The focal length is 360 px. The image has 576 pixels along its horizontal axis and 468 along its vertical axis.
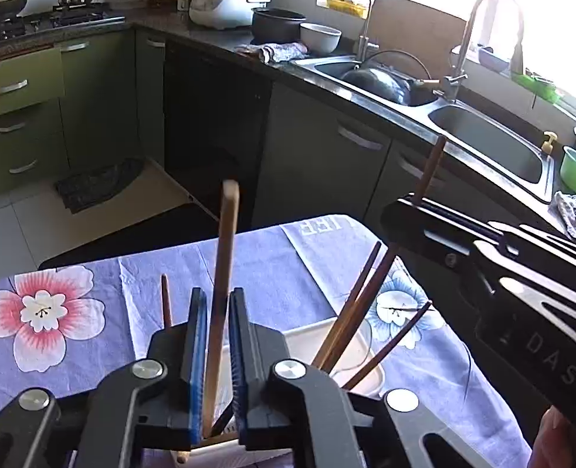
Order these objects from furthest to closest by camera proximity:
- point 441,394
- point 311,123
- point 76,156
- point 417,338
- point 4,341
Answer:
1. point 76,156
2. point 311,123
3. point 417,338
4. point 441,394
5. point 4,341

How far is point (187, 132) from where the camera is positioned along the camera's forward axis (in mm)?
1400

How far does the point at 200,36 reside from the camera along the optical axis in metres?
1.159

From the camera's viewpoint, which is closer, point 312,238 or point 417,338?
point 417,338

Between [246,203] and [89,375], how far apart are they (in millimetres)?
1043

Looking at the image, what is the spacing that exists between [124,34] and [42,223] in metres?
0.959

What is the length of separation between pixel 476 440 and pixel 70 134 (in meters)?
1.799

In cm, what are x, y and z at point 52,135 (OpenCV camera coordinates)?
(-106.3, -45.2, 135.0)

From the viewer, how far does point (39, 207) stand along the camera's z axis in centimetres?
142.6

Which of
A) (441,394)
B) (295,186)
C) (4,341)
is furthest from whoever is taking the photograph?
(295,186)

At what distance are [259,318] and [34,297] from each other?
0.285 meters

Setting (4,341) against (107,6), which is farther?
(107,6)

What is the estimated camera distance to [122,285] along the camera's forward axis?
0.414m

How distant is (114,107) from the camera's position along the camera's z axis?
151.9cm

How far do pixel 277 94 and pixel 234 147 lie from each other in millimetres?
309

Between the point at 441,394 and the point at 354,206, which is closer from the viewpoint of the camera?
the point at 441,394

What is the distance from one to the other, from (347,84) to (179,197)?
3.467 feet

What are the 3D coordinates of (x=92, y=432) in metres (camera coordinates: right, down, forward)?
(-0.035, 0.039, 0.054)

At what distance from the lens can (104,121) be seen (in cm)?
152.8

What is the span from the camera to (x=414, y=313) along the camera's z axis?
47.8cm

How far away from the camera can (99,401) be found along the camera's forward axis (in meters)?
0.063

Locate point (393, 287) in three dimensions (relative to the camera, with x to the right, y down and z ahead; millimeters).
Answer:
(156, 77, 508)

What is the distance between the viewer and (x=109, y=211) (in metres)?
1.522
